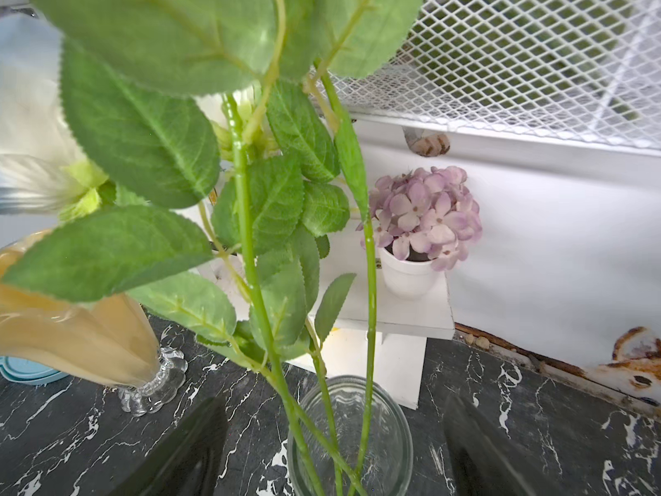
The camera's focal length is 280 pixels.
What's the depth to point (15,202) (cm)?
=> Its depth is about 10.9cm.
Which is the closer of the two, point (177,448) or point (525,122)?
=> Closer: point (177,448)
Checking: how far is point (468,111) from my camera right now (cm)?
=> Somewhere near 15.9cm.
So which is further, point (511,104) or point (631,221)?
=> Point (631,221) is the farther one.
Camera distance of point (35,211) (cm)?
=> Roughly 11.6cm.
What distance is there between point (525,122) and point (35,211) (cm)?
=> 23.3cm
Estimate the distance that separates point (511,104) and point (15,202). Measure in cm.
=> 23.0cm
Next, the distance between point (468,111) and point (177,448). Measure in cm.
=> Straight line: 19.0cm.
